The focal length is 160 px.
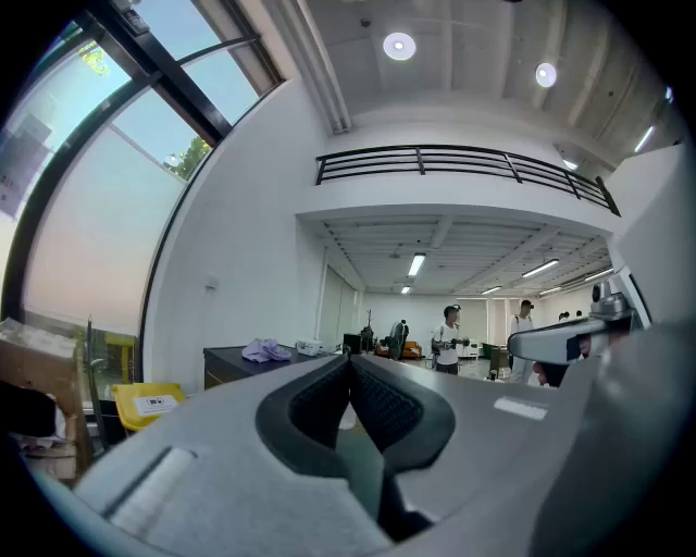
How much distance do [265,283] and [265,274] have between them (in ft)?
0.290

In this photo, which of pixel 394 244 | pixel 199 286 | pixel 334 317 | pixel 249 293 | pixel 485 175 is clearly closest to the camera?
pixel 199 286

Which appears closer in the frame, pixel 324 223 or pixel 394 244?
pixel 324 223

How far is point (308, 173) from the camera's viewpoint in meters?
2.153

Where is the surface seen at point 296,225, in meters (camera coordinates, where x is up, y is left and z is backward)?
(0.654, 0.635, -2.012)

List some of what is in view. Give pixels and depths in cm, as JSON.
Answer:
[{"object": "machine", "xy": [234, 366], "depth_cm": 56.8}]

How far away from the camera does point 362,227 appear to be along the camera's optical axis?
2584 mm

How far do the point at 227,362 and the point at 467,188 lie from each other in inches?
97.03

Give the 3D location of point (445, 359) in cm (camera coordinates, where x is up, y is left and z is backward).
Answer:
(-127.4, -152.5, -214.9)

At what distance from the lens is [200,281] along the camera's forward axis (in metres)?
0.925

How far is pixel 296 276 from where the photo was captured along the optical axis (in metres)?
2.100

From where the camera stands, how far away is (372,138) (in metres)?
2.375

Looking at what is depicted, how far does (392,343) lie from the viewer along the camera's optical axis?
111.11 inches

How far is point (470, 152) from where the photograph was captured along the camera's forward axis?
1726 mm

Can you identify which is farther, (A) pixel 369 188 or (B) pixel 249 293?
(A) pixel 369 188

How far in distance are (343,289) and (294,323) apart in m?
2.475

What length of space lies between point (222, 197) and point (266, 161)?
688mm

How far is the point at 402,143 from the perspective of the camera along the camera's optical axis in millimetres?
2178
